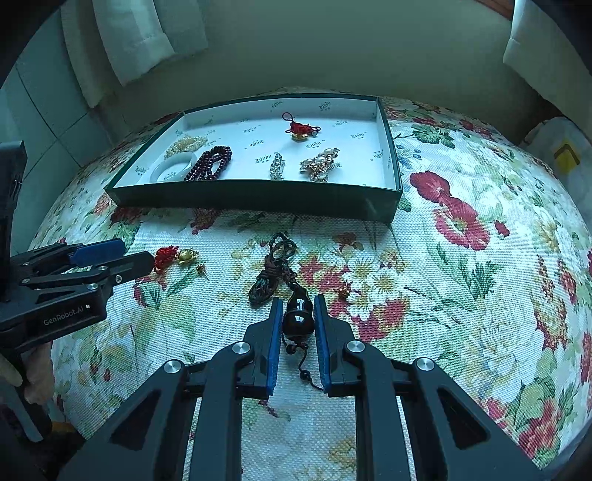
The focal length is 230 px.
Seen from the camera, the spot at 444,323 lies at a depth of 0.121 m.
Comparing the spot at 386,161 and the spot at 343,309, the more distant object is the spot at 386,161.
The range from the camera to the spot at 455,286 is 0.133 m.
Measured from the camera, the spot at 451,172 sits behind the spot at 255,290 by 0.057 m.
The spot at 275,273 has a depth from the camera of 0.152 m.
The spot at 255,290 and the spot at 451,172 sit about 0.236 m from each other.
